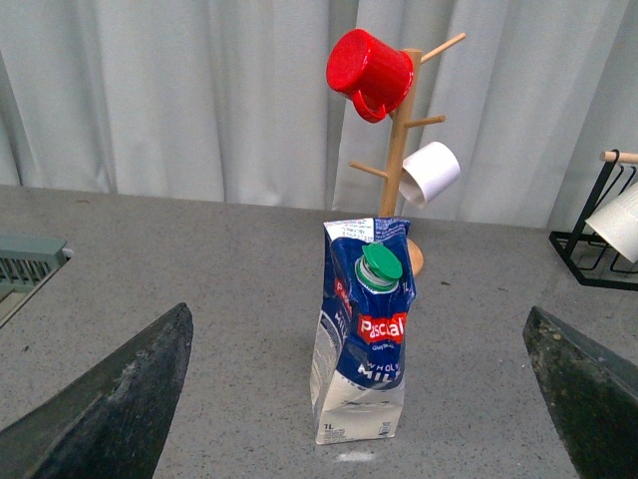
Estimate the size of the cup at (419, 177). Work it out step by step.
Real size ≈ 8.7 cm
Edge pixels: (402, 193), (451, 150)
Apparent size = √((451 − 402)² + (193 − 150)²) = 65 px
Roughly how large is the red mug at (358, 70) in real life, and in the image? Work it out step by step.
Real size ≈ 9.2 cm
Edge pixels: (330, 56), (405, 96)
Apparent size = √((405 − 330)² + (96 − 56)²) = 85 px
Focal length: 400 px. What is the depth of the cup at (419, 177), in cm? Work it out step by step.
Distance = focal length × real size ÷ apparent size = 400 × 8.7 ÷ 65 = 53.5 cm
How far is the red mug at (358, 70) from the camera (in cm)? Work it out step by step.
Distance = focal length × real size ÷ apparent size = 400 × 9.2 ÷ 85 = 43.3 cm
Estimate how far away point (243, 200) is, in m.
0.74
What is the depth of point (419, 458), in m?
0.36
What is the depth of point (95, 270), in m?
0.55
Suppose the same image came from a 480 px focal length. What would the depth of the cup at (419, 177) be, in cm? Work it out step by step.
Distance = focal length × real size ÷ apparent size = 480 × 8.7 ÷ 65 = 64.2 cm
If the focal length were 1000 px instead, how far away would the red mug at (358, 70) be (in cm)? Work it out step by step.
Distance = focal length × real size ÷ apparent size = 1000 × 9.2 ÷ 85 = 108.2 cm
